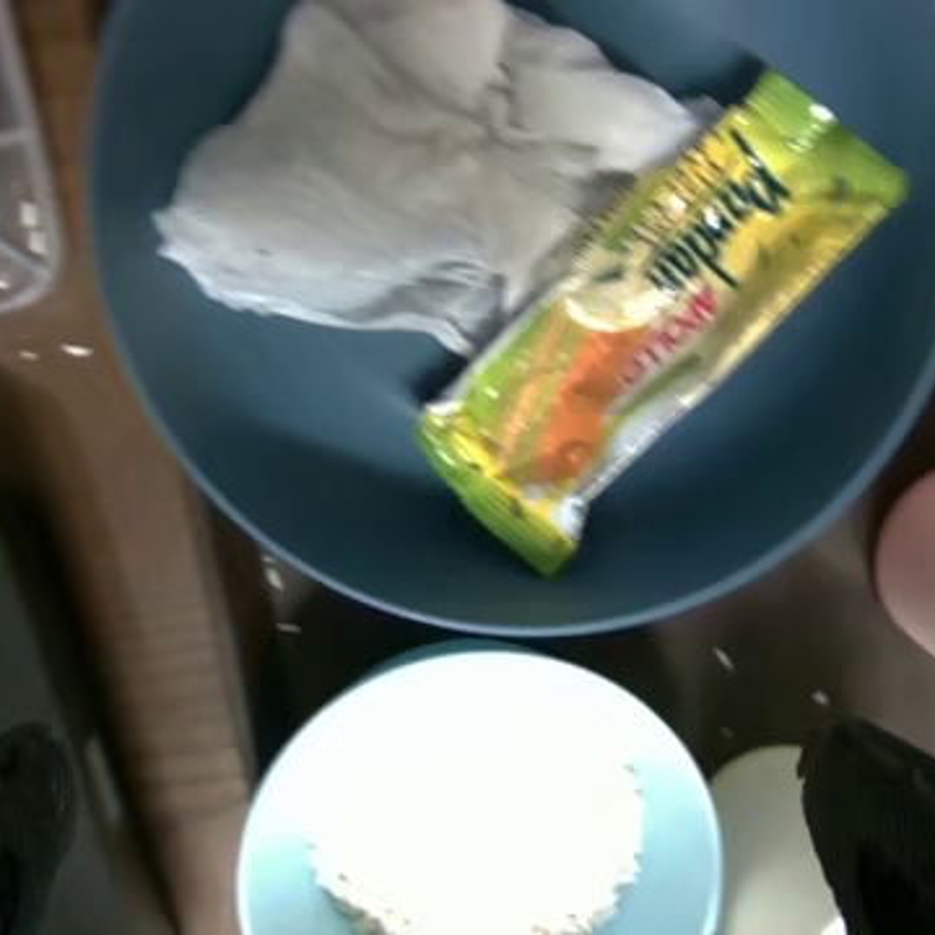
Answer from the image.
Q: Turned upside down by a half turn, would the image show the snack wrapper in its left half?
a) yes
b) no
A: a
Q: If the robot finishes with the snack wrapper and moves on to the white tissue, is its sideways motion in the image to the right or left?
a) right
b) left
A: b
